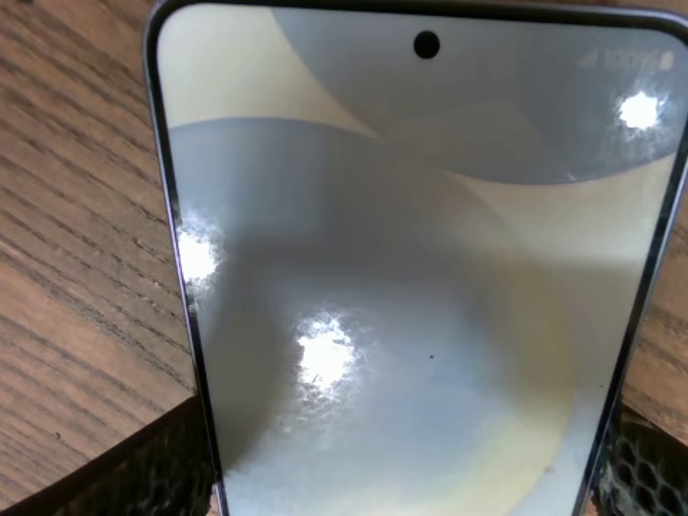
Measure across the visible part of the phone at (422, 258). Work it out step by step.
Actual size ≈ 7.3 cm
Opposite edges: (177, 258), (660, 258)
Apparent size = 660 − 177 = 483 px
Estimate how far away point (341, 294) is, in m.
0.072
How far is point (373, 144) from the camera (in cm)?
6.2
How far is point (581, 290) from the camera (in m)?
0.070
